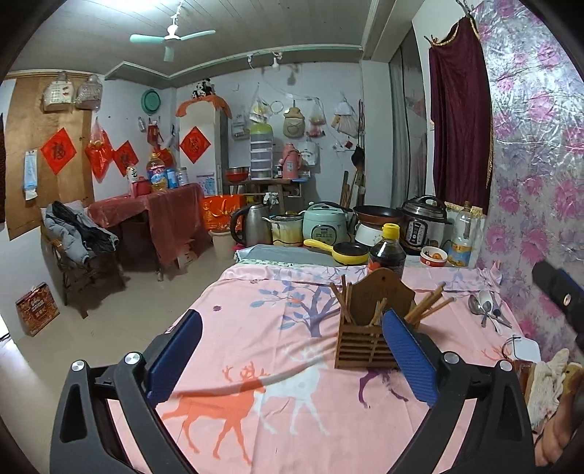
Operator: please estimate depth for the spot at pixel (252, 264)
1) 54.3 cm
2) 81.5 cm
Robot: 2
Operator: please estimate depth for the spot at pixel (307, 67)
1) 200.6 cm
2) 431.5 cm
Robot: 1
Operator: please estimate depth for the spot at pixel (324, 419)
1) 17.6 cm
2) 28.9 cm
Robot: 2
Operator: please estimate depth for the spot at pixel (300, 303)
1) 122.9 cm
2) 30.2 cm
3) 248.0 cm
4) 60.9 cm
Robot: 4
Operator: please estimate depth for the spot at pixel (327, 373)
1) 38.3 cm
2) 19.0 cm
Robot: 1
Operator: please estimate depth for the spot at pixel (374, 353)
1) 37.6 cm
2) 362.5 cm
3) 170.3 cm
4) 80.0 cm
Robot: 1
